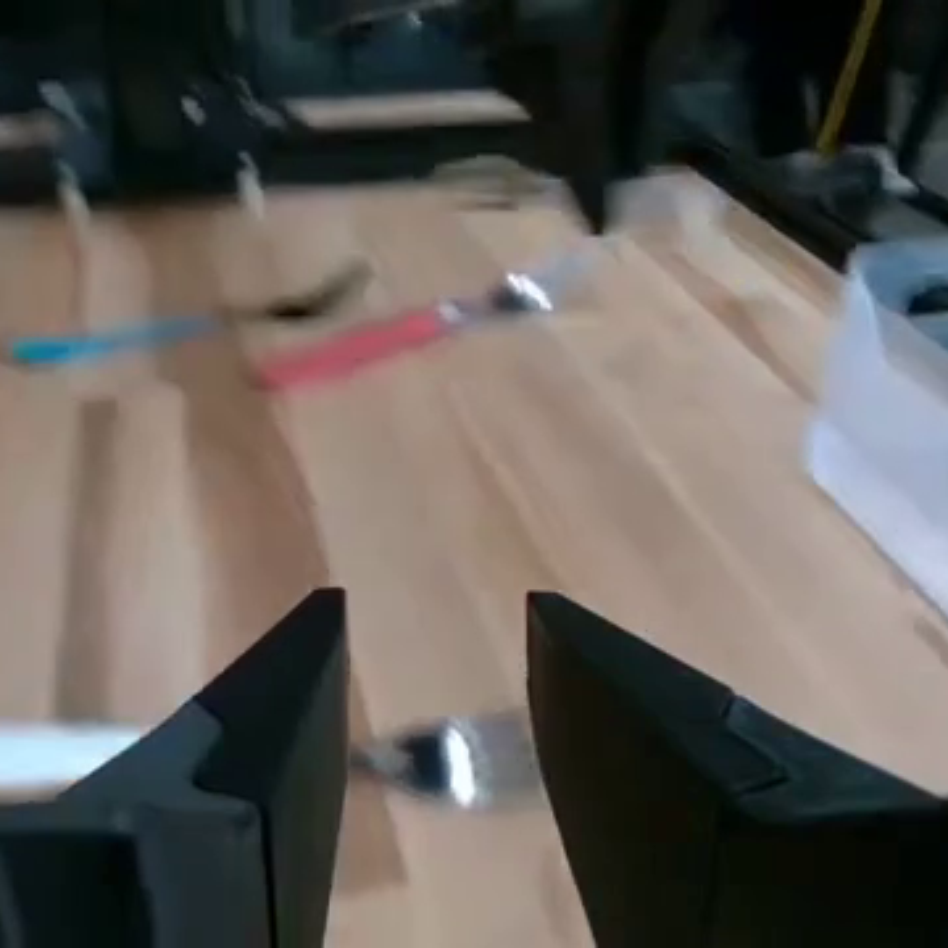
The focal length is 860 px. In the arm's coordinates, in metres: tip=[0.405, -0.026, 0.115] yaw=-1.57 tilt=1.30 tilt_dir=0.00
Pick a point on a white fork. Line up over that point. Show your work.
White fork: at (427, 764)
Spot straight below the gripper: below the picture
Error right in the picture ≈ 0.007 m
Error up in the picture ≈ 0.063 m
Picture right, in the arm's axes = (cos(yaw), sin(yaw)) = (cos(-1.57), sin(-1.57)) = (0.001, -1.000)
Picture up, in the arm's axes = (-sin(yaw), cos(yaw)) = (1.000, 0.001)
Move = error right × picture right + error up × picture up = 0.007 × (0.001, -1.000) + 0.063 × (1.000, 0.001) = (0.063, -0.007) m
Target = tip + move = (0.405, -0.026) + (0.063, -0.007) = (0.468, -0.033) m
Distance to move = √(0.063² + (-0.007)²) = 0.063 m
Already lined up (within 0.02 m)? 0.063 ≥ 0.02, so no
